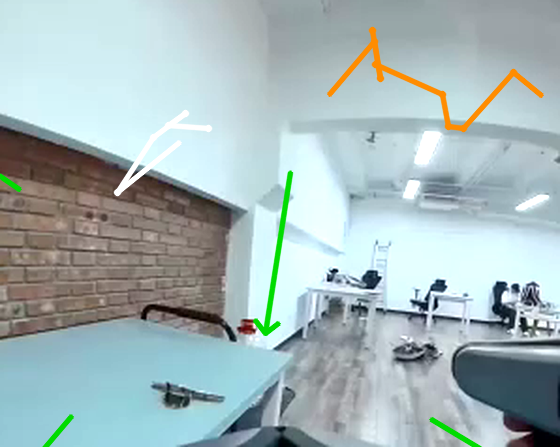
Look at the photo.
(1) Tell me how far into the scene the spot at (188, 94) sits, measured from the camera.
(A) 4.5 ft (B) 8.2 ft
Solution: (A) 4.5 ft
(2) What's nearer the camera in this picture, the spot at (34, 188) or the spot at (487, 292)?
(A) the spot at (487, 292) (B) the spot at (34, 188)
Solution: (B) the spot at (34, 188)
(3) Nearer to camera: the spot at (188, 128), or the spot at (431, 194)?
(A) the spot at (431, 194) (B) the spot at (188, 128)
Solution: (B) the spot at (188, 128)
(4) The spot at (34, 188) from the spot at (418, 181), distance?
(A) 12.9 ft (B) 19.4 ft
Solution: (B) 19.4 ft
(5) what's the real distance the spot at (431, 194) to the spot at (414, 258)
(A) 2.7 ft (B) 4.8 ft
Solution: (B) 4.8 ft
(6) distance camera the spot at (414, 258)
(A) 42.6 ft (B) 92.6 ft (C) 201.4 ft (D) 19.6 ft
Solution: (D) 19.6 ft
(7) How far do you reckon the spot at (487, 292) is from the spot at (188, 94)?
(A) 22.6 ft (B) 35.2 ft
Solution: (A) 22.6 ft
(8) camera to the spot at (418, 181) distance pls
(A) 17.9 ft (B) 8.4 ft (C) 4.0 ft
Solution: (A) 17.9 ft
